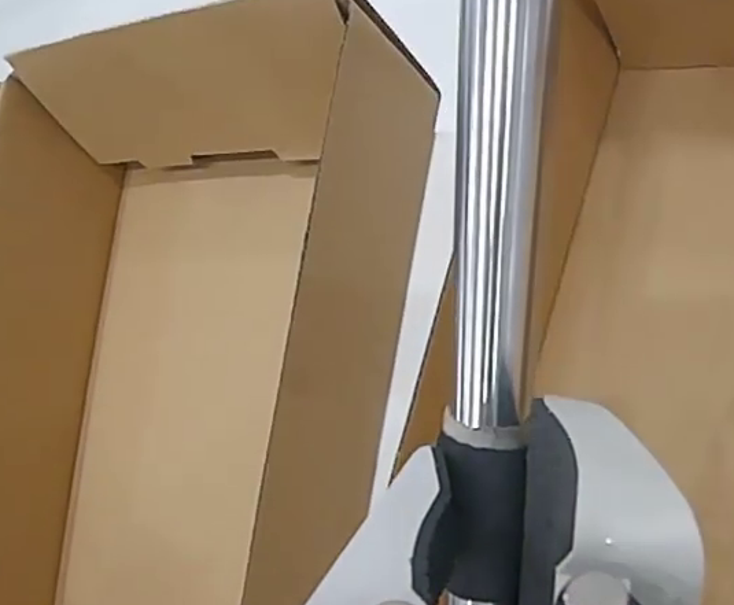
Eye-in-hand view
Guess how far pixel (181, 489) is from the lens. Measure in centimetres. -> around 33.8 cm
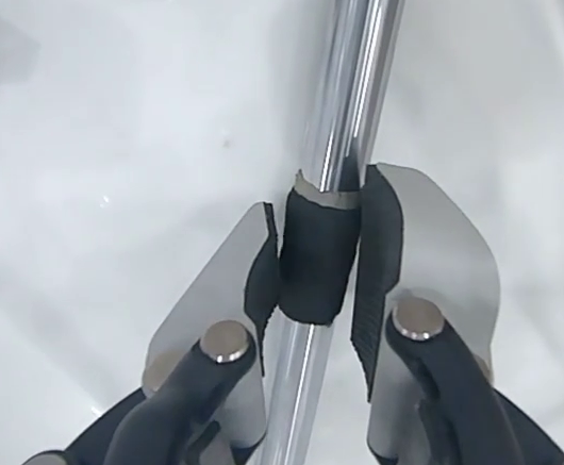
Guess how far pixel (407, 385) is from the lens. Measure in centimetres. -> around 8.1 cm
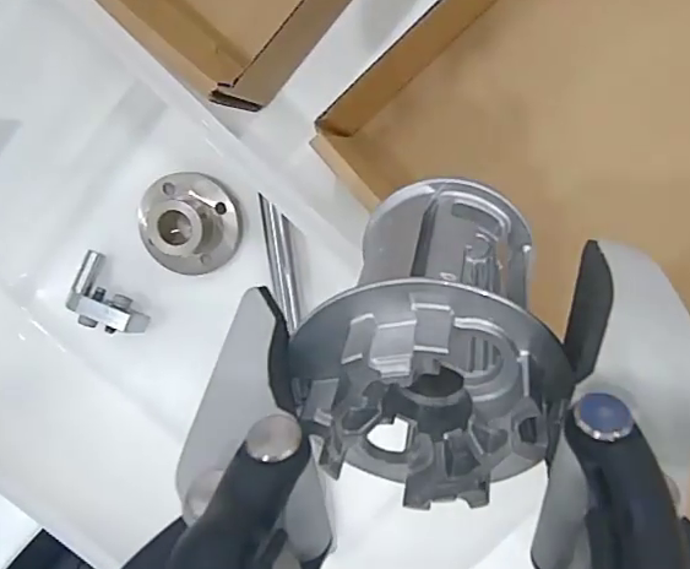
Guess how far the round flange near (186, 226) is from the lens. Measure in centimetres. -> around 34.5 cm
